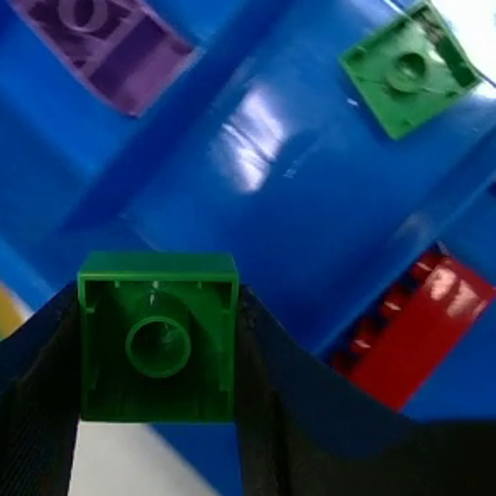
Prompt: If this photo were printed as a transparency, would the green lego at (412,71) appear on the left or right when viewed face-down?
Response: left

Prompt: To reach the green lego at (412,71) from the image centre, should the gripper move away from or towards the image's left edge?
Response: away from

